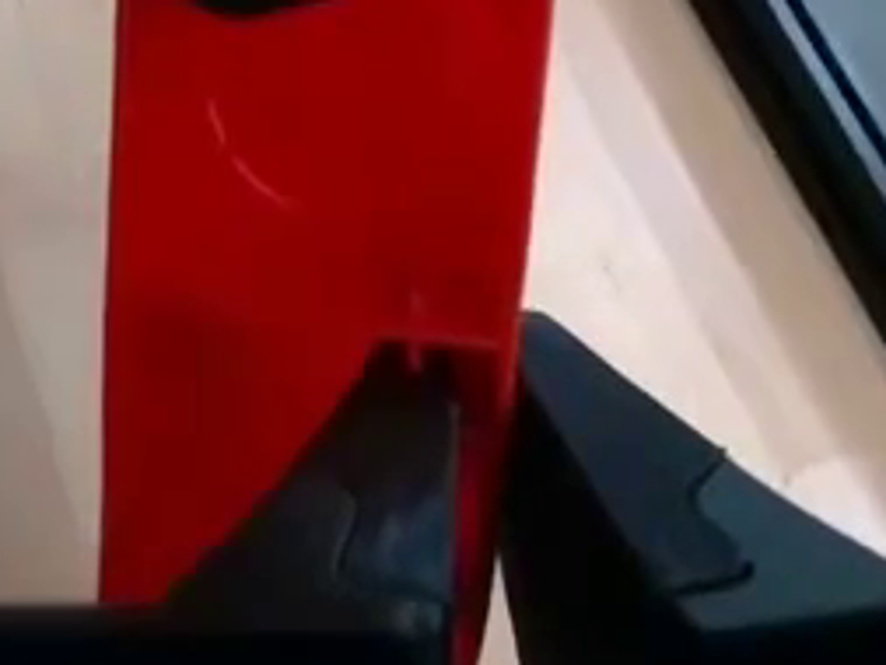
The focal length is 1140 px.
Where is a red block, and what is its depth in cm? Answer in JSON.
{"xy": [330, 127], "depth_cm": 8.6}
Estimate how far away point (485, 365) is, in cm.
8.9
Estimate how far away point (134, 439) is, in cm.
9.3
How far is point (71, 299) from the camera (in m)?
0.193
